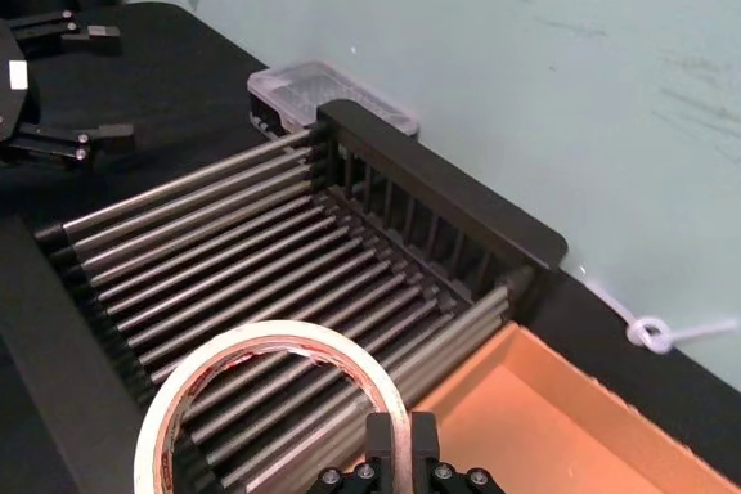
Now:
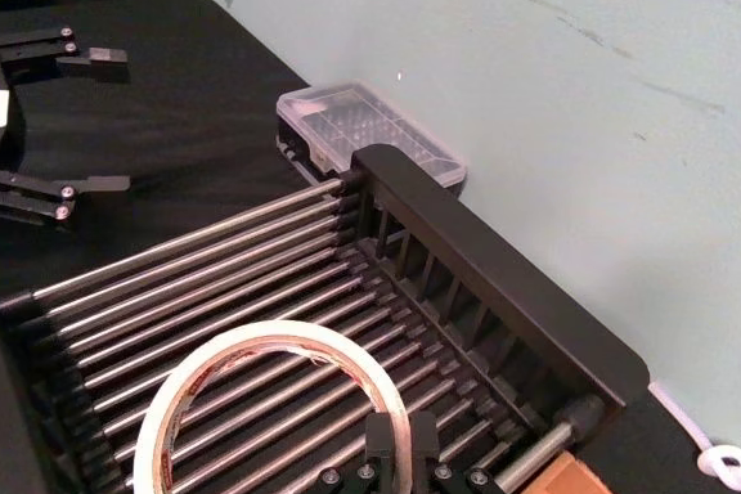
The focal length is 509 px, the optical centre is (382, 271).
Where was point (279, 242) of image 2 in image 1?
[262, 187]
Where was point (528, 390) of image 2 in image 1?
[478, 283]
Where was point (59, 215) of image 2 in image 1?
[79, 156]
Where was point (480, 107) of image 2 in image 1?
[423, 64]
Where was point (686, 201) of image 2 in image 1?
[589, 113]
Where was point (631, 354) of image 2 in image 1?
[552, 232]
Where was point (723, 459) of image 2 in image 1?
[646, 329]
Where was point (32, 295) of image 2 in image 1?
[62, 227]
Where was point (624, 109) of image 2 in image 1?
[534, 46]
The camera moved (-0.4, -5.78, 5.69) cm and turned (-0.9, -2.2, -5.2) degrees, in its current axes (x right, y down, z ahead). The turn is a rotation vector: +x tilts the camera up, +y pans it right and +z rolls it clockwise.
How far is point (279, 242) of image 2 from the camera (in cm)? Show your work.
Match in image 1: (262, 187)
Lens distortion: small
Corrected for the turn = (262, 187) rotated by (0.9, 2.2, 5.2) degrees = (291, 170)
Parallax in y = 170 - 242 = -72 px
Pixels from centre = 170 - 271 = -101 px
Depth = (focal length * move down - pixels from centre * move ahead) / parallax = (509 * (-5.78) - (-101) * 5.69) / (-72) = (-2942.02 - (-574.69)) / (-72) = -2367.33 / (-72) = 32.9 cm
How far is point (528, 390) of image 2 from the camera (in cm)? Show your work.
Match in image 1: (478, 283)
Lens distortion: small
Corrected for the turn = (478, 283) rotated by (0.9, 2.2, 5.2) degrees = (497, 285)
Parallax in y = 285 - 390 = -105 px
Pixels from centre = 285 - 271 = 14 px
Depth = (focal length * move down - pixels from centre * move ahead) / parallax = (509 * (-5.78) - 14 * 5.69) / (-105) = (-2942.02 - 79.66) / (-105) = -3021.68 / (-105) = 28.8 cm
